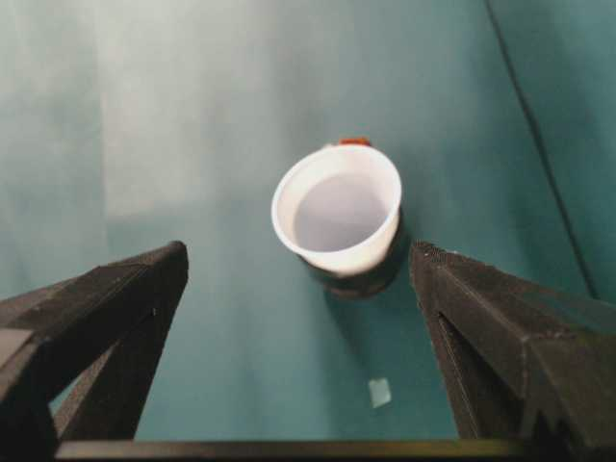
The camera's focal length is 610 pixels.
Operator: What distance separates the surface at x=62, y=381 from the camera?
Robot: 7.1 cm.
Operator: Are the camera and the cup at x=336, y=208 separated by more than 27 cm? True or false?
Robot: True.
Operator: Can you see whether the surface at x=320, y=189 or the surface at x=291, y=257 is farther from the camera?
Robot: The surface at x=291, y=257.
